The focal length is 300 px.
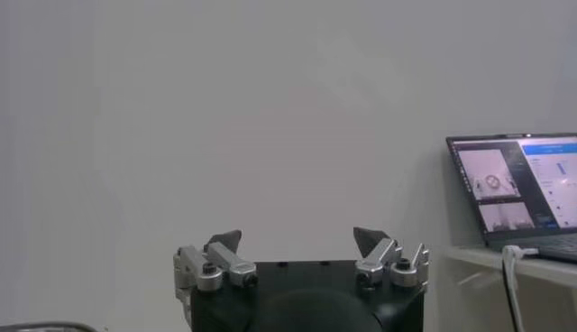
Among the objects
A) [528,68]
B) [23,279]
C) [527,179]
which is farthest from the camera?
[528,68]

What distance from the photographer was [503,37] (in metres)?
0.76

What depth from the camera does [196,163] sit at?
2.003ft

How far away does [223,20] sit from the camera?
0.65 meters

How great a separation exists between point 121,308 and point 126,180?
245 mm

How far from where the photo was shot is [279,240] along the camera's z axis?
0.62 m

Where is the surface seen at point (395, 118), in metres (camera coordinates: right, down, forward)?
(0.243, -0.122, 0.688)

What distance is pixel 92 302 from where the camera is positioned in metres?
0.56

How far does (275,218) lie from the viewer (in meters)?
0.62

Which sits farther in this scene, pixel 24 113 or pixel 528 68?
pixel 528 68

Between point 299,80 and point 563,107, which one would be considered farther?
point 563,107

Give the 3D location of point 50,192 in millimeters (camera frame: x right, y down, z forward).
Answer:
(-463, 41, 565)

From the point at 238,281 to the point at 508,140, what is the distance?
2.564ft

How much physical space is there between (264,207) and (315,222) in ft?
0.37

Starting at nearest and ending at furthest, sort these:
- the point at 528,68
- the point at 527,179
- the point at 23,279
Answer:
the point at 23,279 < the point at 527,179 < the point at 528,68

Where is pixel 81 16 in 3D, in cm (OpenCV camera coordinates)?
(-43.3, -32.0, 60.9)

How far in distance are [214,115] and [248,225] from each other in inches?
9.49

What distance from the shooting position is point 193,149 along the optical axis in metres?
0.61

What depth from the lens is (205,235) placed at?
601 millimetres

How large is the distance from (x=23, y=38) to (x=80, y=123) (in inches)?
8.07

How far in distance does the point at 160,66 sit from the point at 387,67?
0.51 m

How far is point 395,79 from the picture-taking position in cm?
69.6
